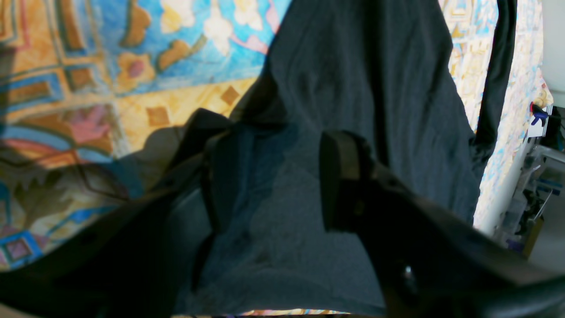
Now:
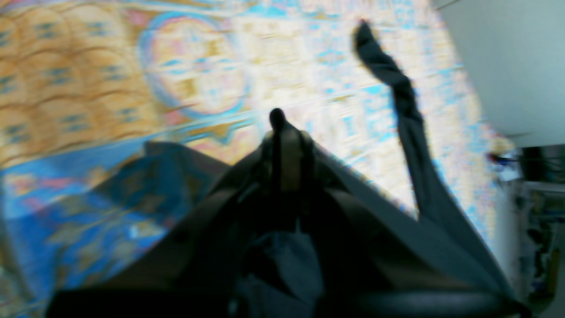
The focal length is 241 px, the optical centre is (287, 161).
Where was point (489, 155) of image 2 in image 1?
[530, 104]
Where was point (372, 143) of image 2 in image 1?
[470, 32]
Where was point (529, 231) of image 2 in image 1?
[524, 191]
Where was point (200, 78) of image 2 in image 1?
out of view
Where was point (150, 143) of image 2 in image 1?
out of view
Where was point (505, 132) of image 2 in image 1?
[555, 84]
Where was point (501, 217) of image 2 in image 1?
[513, 169]
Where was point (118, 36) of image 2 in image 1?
out of view
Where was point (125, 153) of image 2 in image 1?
out of view
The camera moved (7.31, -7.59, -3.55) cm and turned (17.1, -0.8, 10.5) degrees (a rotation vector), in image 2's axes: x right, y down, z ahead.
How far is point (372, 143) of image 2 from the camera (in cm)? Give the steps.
Same point in image 1: (470, 32)
Lens distortion: small
Corrected for the turn = (470, 32) rotated by (-17.1, 0.8, -10.5) degrees = (436, 86)
Parallax in x = 436 - 372 = 64 px
Pixels from centre = 436 - 287 = 149 px
Depth = (focal length * move right - pixels from centre * move ahead) / parallax = (241 * 7.31 - 149 * (-3.55)) / 64 = (1761.71 - (-528.95)) / 64 = 2290.66 / 64 = 35.8 cm
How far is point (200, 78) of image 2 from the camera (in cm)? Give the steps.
Same point in image 1: out of view, so can't triangulate
Depth ~ 19.4 cm
